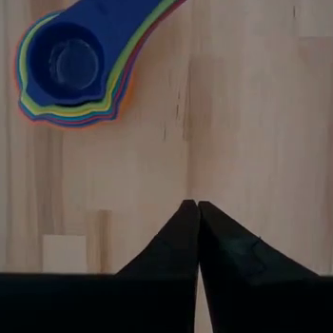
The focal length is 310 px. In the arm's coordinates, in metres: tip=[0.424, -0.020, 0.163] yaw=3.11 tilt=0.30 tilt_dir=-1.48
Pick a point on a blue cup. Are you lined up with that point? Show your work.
Blue cup: pixel (66, 60)
Where the gripper would land: (194, 176)
Offset right in the image ~ -0.089 m
Offset up in the image ~ 0.085 m
Image right, in the arm's axes = (cos(yaw), sin(yaw)) = (cos(3.11), sin(3.11)) = (-1.000, 0.032)
Image up, in the arm's axes = (-sin(yaw), cos(yaw)) = (-0.032, -1.000)
Move = offset right * image right + offset up * image up = -0.089 * (-1.000, 0.032) + 0.085 * (-0.032, -1.000) = (0.086, -0.088) m
Goal = tip + move = (0.424, -0.020) + (0.086, -0.088) = (0.510, -0.108) m
Length of the move = sqrt(0.086**2 + (-0.088)**2) = 0.123 m
Lined up (within 0.02 m)? 0.123 >= 0.02, so no
